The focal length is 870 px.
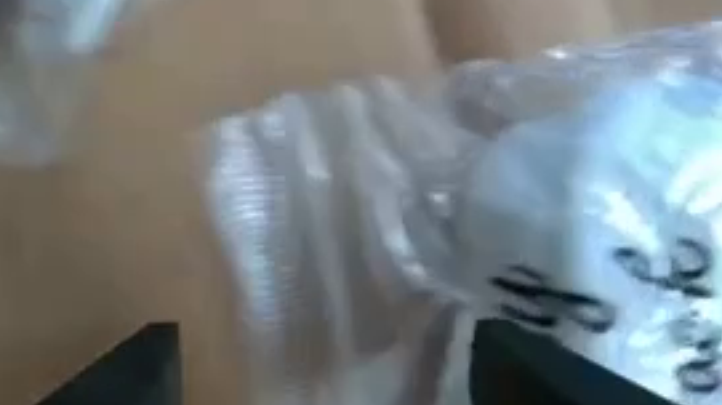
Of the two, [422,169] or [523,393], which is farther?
[422,169]

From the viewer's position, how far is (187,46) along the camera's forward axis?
0.388ft

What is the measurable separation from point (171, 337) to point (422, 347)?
0.037 m

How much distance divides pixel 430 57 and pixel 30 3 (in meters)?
0.067

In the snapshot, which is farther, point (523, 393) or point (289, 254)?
point (289, 254)

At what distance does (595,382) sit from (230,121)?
0.195 ft

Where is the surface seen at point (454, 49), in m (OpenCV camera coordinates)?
(0.015, -0.025, 0.145)

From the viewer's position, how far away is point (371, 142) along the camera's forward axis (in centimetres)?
12.3

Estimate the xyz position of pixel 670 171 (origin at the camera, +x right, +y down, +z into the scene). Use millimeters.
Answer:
(41, -4, 123)

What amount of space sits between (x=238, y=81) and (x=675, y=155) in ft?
0.199

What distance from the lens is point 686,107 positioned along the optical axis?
0.416ft

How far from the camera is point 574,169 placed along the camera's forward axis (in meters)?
0.114

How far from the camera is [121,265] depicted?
11.0 cm

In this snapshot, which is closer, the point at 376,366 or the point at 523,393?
the point at 523,393

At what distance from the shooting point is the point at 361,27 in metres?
0.135

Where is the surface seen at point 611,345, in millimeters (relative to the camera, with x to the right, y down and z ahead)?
(31, 18, 114)

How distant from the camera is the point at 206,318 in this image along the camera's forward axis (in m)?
0.116

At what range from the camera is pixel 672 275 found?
120 millimetres

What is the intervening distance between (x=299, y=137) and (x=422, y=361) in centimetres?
3.5

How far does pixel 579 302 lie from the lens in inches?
4.40
